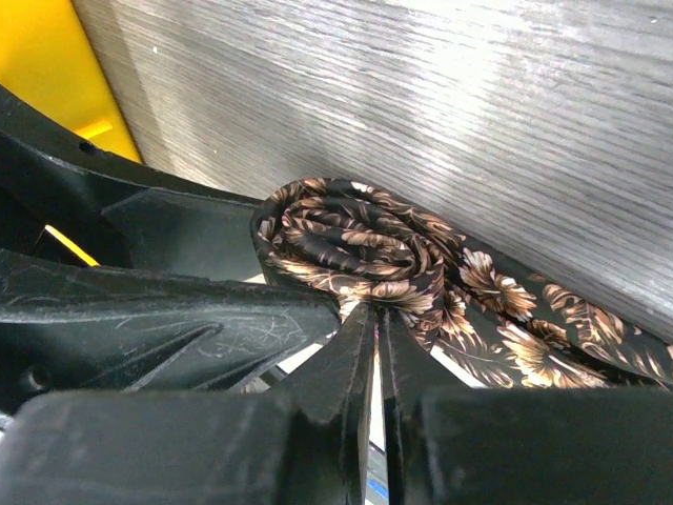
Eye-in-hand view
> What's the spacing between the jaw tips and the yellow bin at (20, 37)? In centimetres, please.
19.1 centimetres
